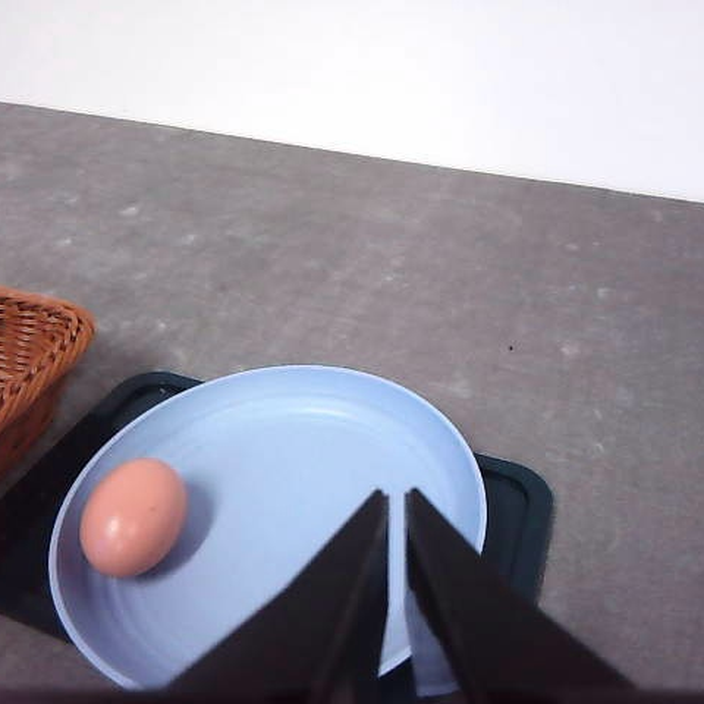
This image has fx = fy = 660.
[request] To pick up the egg at (135, 509), how wide is it across?
[reply] about 4.2 cm
[request] Compare the plate at (279, 451) with the egg at (135, 509): which one is closer to the camera?
[reply] the egg
